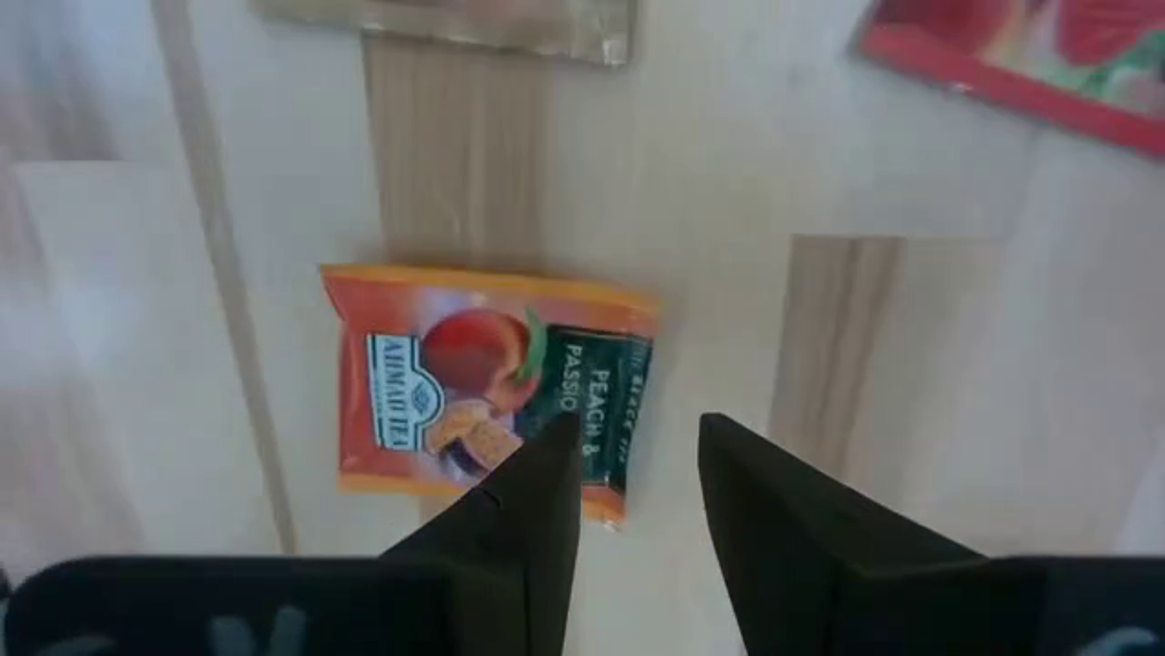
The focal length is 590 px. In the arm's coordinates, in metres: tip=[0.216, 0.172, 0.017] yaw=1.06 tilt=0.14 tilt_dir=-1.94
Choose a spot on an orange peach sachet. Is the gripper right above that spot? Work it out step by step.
Orange peach sachet: at (485, 396)
Where the gripper would land: (648, 363)
Offset right in the picture: about -0.039 m
Offset up in the picture: about -0.010 m
Picture right, in the arm's axes = (cos(yaw), sin(yaw)) = (cos(1.06), sin(1.06)) = (0.489, 0.872)
Picture up, in the arm's axes = (-sin(yaw), cos(yaw)) = (-0.872, 0.489)
Move = offset right * picture right + offset up * picture up = -0.039 * (0.489, 0.872) + (-0.010) * (-0.872, 0.489) = (-0.010, -0.039) m
Goal = tip + move = (0.216, 0.172) + (-0.010, -0.039) = (0.206, 0.133) m
Distance to move = sqrt((-0.010)^2 + (-0.039)^2) = 0.040 m
Lined up (within 0.02 m)? 0.040 >= 0.02, so no
